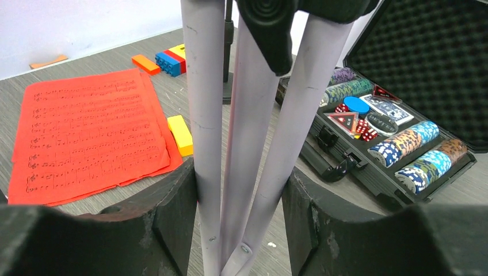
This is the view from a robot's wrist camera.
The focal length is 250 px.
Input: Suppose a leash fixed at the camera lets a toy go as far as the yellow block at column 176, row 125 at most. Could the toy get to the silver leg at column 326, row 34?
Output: yes
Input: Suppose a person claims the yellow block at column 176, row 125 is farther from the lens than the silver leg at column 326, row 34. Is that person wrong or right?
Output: right
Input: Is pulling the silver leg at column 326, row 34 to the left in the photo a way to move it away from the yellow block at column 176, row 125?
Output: no
